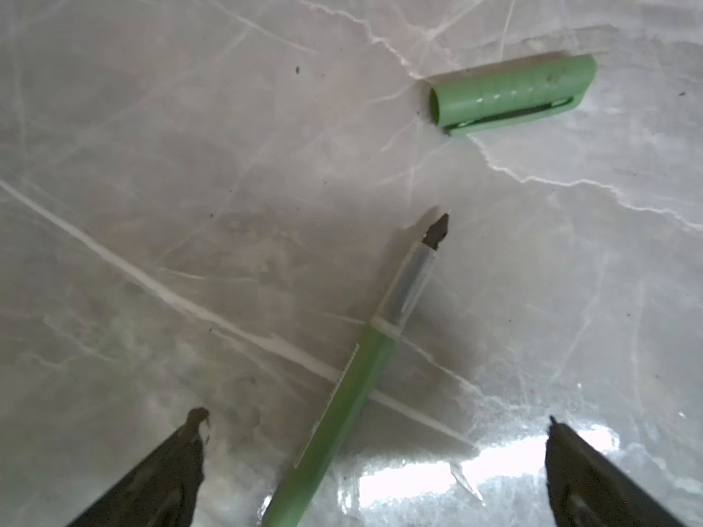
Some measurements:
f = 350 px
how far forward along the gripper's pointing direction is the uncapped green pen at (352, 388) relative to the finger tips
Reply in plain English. Along the tool axis, the uncapped green pen at (352, 388) sits beyond the tool tip by 0.023 meters.
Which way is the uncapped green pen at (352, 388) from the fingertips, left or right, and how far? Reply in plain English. In the left-right direction, the uncapped green pen at (352, 388) is displaced from the claw by 0.006 meters left.
